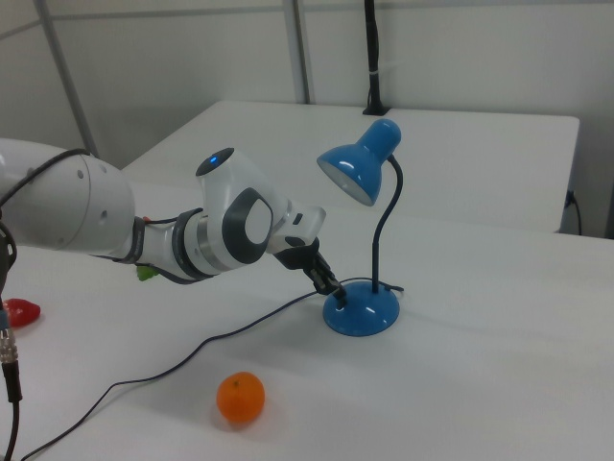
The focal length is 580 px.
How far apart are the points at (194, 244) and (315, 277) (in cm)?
23.4
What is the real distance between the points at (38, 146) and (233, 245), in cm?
28.4
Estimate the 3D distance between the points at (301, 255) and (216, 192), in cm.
19.6
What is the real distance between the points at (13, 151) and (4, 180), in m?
0.03
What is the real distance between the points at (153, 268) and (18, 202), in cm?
30.8
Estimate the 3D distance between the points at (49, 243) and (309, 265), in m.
0.44
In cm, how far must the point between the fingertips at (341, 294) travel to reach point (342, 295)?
1.8
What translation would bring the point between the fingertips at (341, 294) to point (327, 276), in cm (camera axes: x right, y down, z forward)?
-2.6, -3.7, -5.3
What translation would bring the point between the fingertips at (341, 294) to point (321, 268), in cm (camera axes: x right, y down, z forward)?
-3.6, -5.1, -6.9
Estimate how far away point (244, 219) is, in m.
0.80
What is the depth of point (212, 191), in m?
0.82
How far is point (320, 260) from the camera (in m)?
0.98
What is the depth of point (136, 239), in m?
0.79
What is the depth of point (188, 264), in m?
0.83
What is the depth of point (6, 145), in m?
0.56
